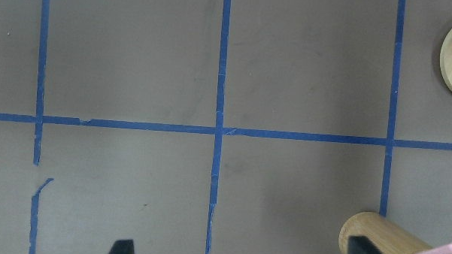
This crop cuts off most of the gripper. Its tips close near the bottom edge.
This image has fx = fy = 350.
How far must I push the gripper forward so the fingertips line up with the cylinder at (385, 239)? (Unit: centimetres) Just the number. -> 23.1
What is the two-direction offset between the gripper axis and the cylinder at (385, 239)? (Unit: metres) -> 0.186 to the right, 0.103 down
